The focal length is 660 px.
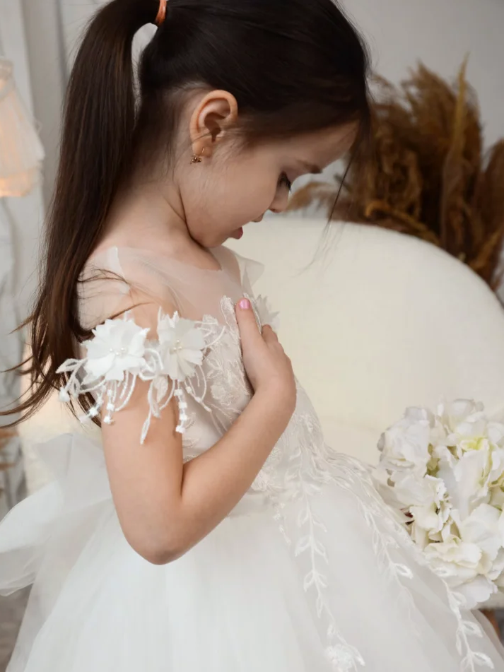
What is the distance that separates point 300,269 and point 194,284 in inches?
29.1

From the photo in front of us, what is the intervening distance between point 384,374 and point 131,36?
846mm

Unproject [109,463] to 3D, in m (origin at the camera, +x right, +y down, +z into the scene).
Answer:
(-0.12, 0.10, 0.54)

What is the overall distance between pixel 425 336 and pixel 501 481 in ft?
1.65

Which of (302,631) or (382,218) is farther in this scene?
(382,218)

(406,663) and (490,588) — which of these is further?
(490,588)

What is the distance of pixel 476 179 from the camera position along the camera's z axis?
4.40 feet

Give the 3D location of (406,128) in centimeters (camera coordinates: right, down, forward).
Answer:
(31, -42, 134)

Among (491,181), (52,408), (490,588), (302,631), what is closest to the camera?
(302,631)

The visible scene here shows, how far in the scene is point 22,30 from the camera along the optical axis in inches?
50.9

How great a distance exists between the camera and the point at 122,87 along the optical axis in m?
0.62

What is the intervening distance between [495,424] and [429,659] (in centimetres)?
30

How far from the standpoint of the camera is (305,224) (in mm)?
1394

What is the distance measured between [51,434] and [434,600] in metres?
0.65

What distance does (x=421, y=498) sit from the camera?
2.54 feet

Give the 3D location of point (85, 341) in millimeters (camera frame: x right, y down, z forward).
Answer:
(-140, 5, 553)

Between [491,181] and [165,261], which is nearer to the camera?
[165,261]

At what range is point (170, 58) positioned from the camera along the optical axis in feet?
2.06

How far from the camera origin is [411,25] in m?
1.52

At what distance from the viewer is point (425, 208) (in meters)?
1.43

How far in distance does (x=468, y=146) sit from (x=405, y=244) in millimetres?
236

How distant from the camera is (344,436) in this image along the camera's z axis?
124cm

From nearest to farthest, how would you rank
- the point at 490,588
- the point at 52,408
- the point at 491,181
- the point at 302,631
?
the point at 302,631, the point at 490,588, the point at 52,408, the point at 491,181
